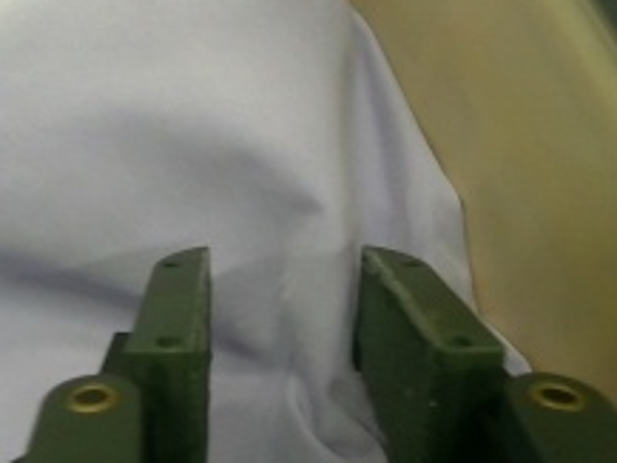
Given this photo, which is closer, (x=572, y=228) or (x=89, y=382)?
(x=89, y=382)

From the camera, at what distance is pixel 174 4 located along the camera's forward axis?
0.395ft

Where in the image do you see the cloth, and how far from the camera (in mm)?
(58, 97), 112 mm

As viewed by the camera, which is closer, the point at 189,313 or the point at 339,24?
the point at 189,313

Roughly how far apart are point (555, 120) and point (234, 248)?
5.0cm

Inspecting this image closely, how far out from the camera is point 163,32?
119 millimetres

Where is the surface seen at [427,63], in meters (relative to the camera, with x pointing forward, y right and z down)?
(0.116, 0.021, -0.030)

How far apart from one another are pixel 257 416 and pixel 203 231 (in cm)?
3.1

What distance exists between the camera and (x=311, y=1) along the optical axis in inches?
4.87

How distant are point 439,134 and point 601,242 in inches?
1.63

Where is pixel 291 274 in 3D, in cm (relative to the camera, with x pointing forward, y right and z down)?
(9.9, -0.3, 0.7)

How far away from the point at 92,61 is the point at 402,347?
0.078 m

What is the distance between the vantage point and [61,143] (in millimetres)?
103

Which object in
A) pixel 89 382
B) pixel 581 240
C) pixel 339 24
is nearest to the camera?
pixel 89 382

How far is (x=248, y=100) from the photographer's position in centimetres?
11.5

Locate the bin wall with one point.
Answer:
(558,200)

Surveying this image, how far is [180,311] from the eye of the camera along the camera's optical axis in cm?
8.0

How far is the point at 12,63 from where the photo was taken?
0.365 ft

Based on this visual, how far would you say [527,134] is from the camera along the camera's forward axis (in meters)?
0.095
